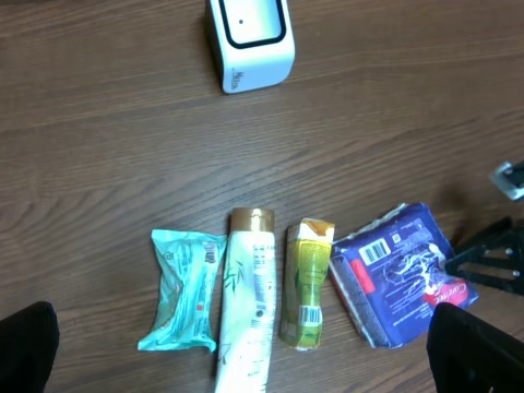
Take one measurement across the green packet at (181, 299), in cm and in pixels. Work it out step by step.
True size ≈ 12.0 cm
Opposite edges: (176, 348), (188, 233)
Apparent size = √((188 - 176)² + (348 - 233)²) = 116 px
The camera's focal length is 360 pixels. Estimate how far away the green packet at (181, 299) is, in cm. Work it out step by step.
Distance from the camera = focal length × true size / apparent size = 360 × 12.0 / 116 = 37.2 cm
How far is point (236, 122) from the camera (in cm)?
45.2
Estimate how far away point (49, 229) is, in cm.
39.4
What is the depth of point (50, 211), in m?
0.40
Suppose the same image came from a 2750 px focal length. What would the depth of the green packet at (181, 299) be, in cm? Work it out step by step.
Distance from the camera = focal length × true size / apparent size = 2750 × 12.0 / 116 = 284.5 cm
